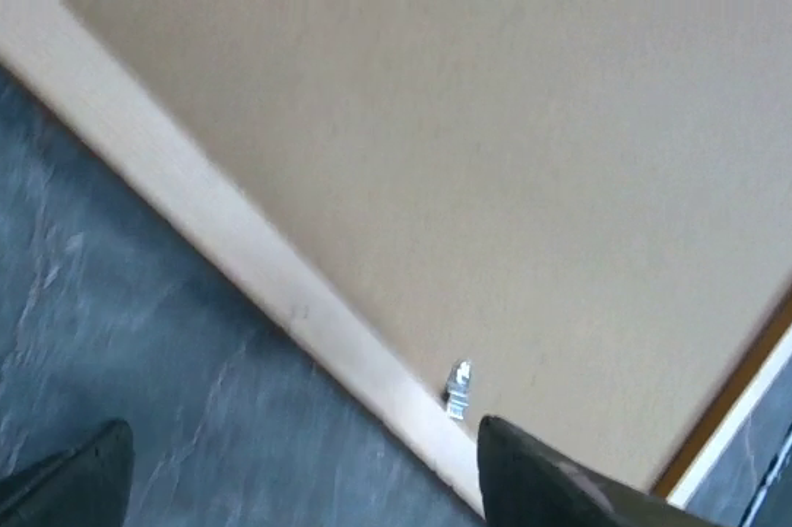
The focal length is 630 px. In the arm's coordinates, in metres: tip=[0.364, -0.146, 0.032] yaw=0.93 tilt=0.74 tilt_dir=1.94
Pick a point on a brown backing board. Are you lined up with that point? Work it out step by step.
Brown backing board: at (547, 174)
Going straight down, the gripper lands at: (260, 397)
Gap right in the picture ≈ 0.090 m
Gap up in the picture ≈ 0.058 m
Picture right, in the arm's axes = (cos(yaw), sin(yaw)) = (cos(0.93), sin(0.93)) = (0.598, 0.802)
Picture up, in the arm's axes = (-sin(yaw), cos(yaw)) = (-0.802, 0.598)
Move = gap right × picture right + gap up × picture up = 0.090 × (0.598, 0.802) + 0.058 × (-0.802, 0.598) = (0.007, 0.107) m
Goal = tip + move = (0.364, -0.146) + (0.007, 0.107) = (0.371, -0.039) m
Distance to move = √(0.007² + 0.107²) = 0.107 m
Lined up (within 0.02 m)? 0.107 ≥ 0.02, so no
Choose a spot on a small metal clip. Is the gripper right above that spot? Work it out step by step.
Small metal clip: at (461, 375)
Going straight down, the gripper lands at: (260, 397)
Gap right in the picture ≈ 0.062 m
Gap up in the picture ≈ 0.000 m
Picture right, in the arm's axes = (cos(yaw), sin(yaw)) = (cos(0.93), sin(0.93)) = (0.598, 0.802)
Picture up, in the arm's axes = (-sin(yaw), cos(yaw)) = (-0.802, 0.598)
Move = gap right × picture right + gap up × picture up = 0.062 × (0.598, 0.802) + 0.000 × (-0.802, 0.598) = (0.037, 0.050) m
Goal = tip + move = (0.364, -0.146) + (0.037, 0.050) = (0.401, -0.096) m
Distance to move = √(0.037² + 0.050²) = 0.062 m
Lined up (within 0.02 m)? 0.062 ≥ 0.02, so no
